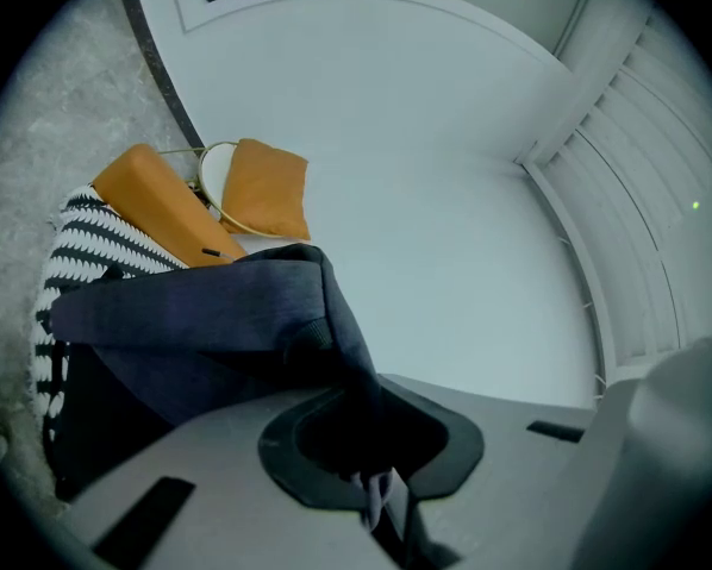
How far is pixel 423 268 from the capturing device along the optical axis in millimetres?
861

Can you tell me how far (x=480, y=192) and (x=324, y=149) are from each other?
113.9cm

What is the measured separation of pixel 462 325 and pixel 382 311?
404mm

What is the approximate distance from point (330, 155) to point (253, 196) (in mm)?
689

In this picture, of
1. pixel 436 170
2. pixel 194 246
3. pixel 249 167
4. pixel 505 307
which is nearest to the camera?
pixel 194 246

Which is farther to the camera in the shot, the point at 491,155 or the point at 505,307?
the point at 491,155

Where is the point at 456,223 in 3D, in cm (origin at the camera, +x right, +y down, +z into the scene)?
(59.4, -37.0, 95.4)

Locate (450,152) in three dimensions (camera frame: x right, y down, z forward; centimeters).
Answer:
(75.2, -106.7, 115.4)

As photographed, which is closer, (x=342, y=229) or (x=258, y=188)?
(x=258, y=188)

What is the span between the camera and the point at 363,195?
964mm

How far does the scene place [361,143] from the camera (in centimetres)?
108.7

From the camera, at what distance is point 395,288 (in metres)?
0.825

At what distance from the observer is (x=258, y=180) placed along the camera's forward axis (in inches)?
26.94

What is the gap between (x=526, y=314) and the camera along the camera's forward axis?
0.811 m

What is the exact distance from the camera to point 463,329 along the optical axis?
77.8cm

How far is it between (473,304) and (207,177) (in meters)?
1.318

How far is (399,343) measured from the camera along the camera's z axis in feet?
2.456

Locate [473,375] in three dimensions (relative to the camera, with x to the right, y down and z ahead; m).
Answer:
(0.556, 0.431, 0.709)

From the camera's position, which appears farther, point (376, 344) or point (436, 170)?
point (436, 170)

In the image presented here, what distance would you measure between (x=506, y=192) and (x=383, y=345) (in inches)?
59.87

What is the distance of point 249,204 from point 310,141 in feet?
2.492

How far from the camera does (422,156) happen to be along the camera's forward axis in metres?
1.107

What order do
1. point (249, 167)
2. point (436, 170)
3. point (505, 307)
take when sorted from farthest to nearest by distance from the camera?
point (436, 170) > point (505, 307) > point (249, 167)
